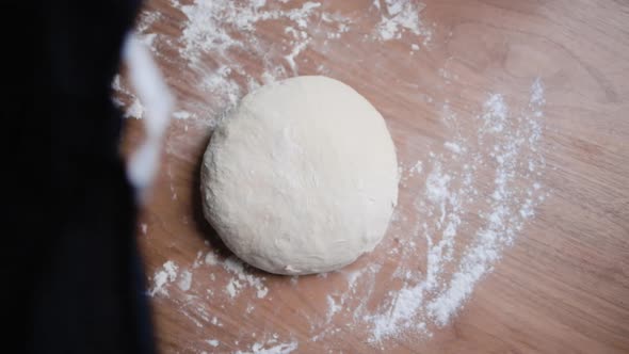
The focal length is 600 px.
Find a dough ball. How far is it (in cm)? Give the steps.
Pixel: (300, 176)
Endpoints: (238, 255), (366, 99)
Span in the image = √((366 − 238)² + (255 − 99)²) = 202 px
Actual span ≈ 20.0 cm
Depth = focal length × actual span / span in the image = 600 × 20.0 / 202 = 59.4 cm
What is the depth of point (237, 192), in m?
0.595
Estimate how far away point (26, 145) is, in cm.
50.8
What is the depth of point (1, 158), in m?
0.509
